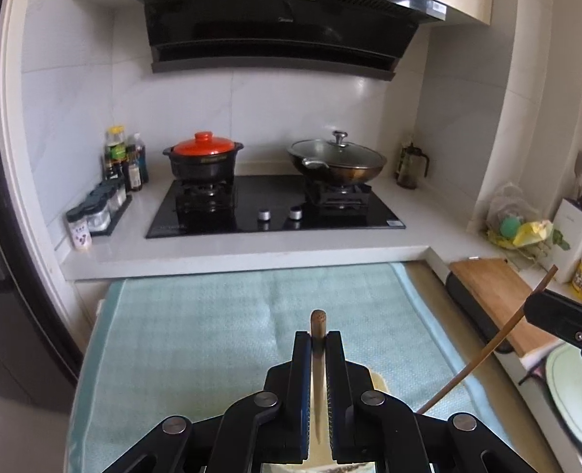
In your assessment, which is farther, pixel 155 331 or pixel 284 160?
pixel 284 160

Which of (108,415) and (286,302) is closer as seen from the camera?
(108,415)

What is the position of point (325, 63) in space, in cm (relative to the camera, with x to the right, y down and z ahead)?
(11.1, -62.4, 93.2)

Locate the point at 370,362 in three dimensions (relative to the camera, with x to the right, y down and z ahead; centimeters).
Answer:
(15.3, 24.1, 52.1)

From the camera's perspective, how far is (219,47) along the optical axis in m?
0.844

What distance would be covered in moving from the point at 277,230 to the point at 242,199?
0.734 feet

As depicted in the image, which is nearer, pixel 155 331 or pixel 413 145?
pixel 155 331

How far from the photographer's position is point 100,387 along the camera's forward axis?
41.7 centimetres

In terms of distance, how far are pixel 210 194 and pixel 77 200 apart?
0.435m

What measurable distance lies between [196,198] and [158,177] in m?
0.387

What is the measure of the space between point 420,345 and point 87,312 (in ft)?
2.988

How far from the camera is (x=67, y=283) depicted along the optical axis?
643mm

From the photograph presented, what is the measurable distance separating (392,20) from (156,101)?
2.935ft

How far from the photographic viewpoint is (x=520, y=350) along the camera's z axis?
43.3 centimetres

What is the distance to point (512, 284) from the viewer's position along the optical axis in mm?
612

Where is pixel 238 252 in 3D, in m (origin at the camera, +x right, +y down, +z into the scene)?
(-0.127, 0.037, 0.709)

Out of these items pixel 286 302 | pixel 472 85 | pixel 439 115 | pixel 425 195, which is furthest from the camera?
pixel 425 195

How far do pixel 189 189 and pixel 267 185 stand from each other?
29.6cm

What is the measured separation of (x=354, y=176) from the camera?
86.3cm

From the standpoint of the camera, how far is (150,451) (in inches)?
2.08

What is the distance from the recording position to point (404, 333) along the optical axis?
1.923 feet

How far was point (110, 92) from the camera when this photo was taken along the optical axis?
35.02 inches

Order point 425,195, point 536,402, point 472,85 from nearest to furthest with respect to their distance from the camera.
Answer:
point 536,402, point 472,85, point 425,195
